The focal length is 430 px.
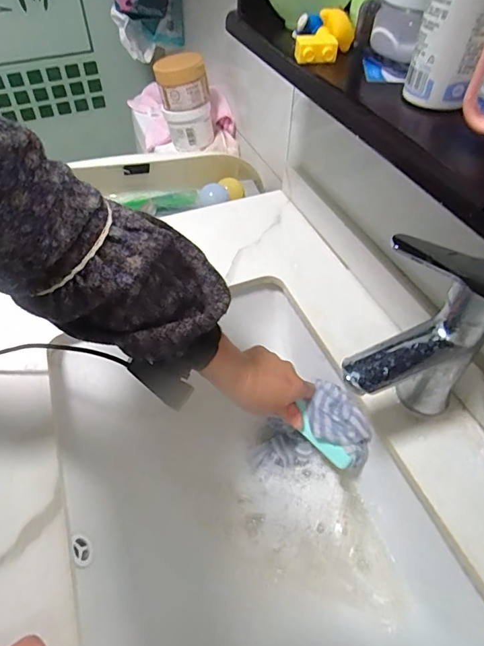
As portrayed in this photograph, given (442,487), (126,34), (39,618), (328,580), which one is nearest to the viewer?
(39,618)

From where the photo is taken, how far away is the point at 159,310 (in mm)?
368

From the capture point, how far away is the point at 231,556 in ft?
1.613

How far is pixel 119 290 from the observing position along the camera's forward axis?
0.327 m

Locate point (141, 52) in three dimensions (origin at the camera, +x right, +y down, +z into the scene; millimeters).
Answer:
(-252, -673, 1006)

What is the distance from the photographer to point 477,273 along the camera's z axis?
346mm

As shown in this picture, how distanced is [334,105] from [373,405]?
0.973 ft

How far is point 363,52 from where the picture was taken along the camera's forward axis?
0.347m

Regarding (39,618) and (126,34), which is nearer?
(39,618)

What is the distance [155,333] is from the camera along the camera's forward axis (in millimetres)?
370

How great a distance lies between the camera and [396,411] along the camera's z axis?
463 mm

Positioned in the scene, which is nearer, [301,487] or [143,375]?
[143,375]

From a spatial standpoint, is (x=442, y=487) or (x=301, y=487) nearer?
(x=442, y=487)

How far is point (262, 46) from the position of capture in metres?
0.388

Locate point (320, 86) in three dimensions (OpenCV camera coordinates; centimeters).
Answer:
(6.2, -18.8, 33.1)

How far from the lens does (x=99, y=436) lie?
51.9 centimetres

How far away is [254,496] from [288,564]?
0.076m

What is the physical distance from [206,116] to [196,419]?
0.603 metres

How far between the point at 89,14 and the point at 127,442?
111.8 centimetres

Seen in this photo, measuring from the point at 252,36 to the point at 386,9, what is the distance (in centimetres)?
14.2

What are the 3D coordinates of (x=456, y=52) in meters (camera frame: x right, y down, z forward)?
(0.132, -0.167, 0.259)

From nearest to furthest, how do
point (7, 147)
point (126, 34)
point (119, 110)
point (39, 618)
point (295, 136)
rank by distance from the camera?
point (7, 147) → point (39, 618) → point (295, 136) → point (126, 34) → point (119, 110)

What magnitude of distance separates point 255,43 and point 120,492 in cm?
49.4
